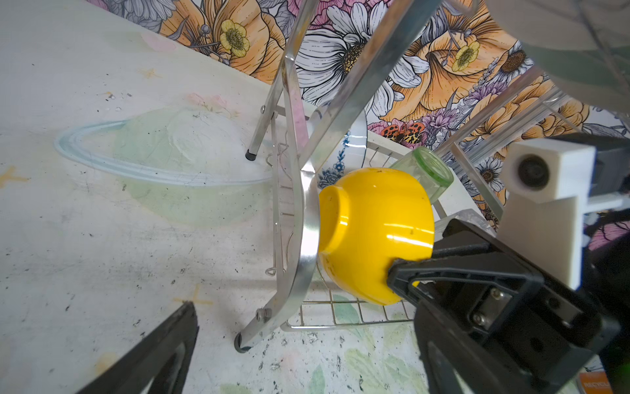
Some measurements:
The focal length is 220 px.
Viewed in portrait after an anticlockwise quarter-turn, does the green tumbler lie toward the bottom or top? top
If the wrist camera were remounted upside down, on which side of the gripper would the green tumbler show up in its photos, right or left? left
